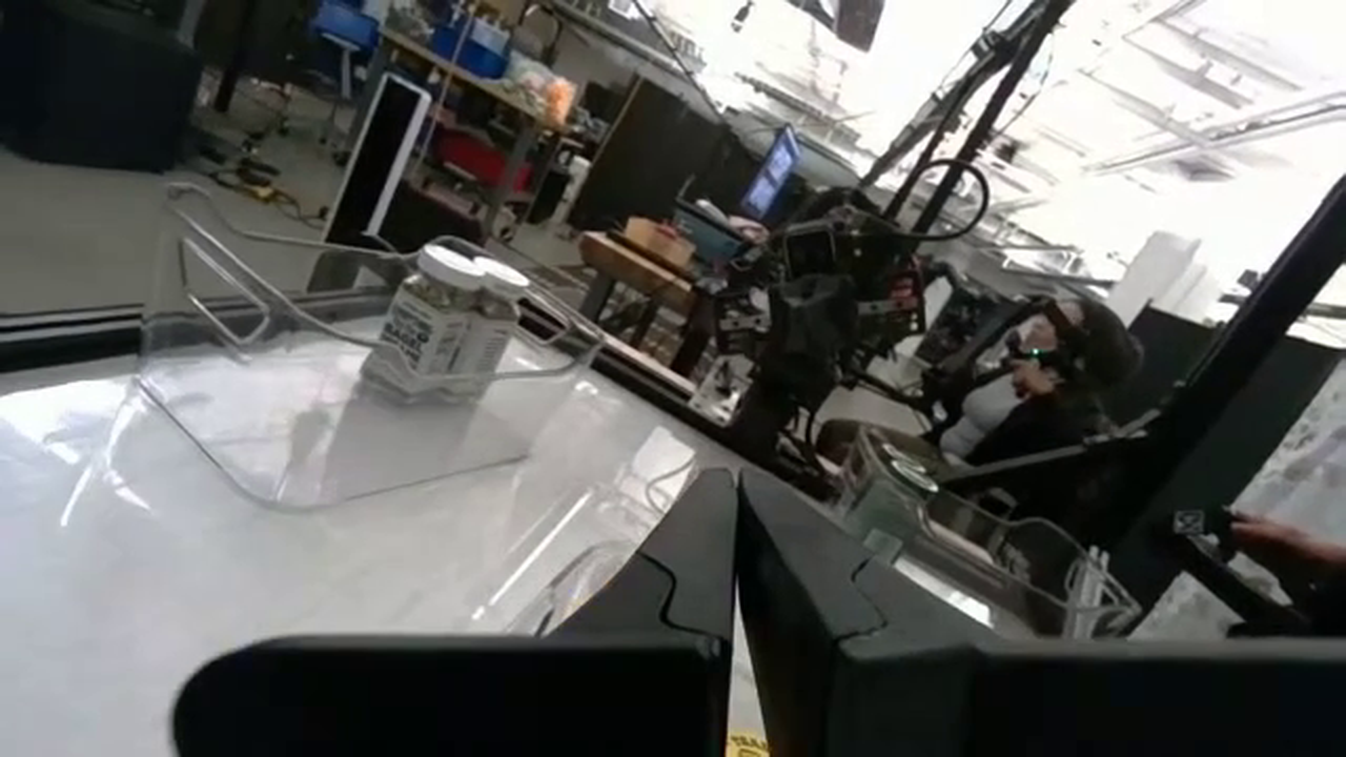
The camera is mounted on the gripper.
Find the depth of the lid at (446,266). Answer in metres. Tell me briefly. The lid at (446,266) sits about 0.49 metres away.
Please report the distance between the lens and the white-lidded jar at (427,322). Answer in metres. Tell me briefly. Close to 0.48 metres.
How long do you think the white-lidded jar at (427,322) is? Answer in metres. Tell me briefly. About 0.11 metres.
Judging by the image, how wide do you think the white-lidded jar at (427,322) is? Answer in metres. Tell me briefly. Something like 0.06 metres.
